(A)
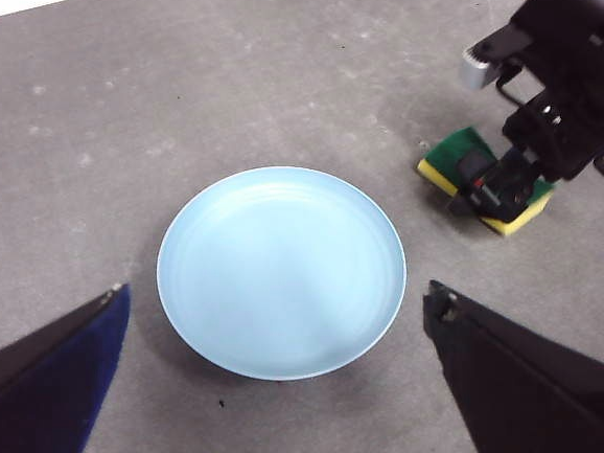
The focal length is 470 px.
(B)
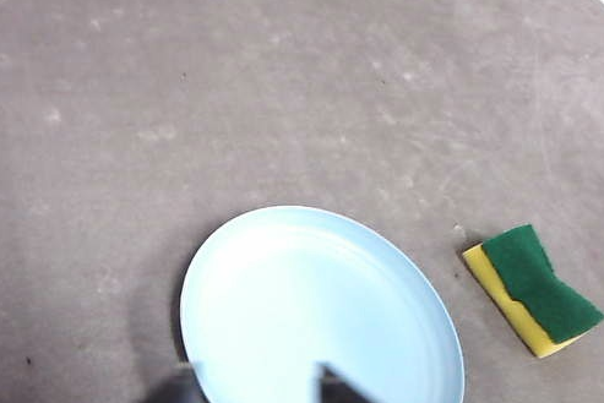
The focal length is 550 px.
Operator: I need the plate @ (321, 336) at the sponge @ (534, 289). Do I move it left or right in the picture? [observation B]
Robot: Right.
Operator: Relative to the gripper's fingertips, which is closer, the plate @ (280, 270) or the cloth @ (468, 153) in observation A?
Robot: The plate.
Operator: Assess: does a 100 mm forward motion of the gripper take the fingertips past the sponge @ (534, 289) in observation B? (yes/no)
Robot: No.
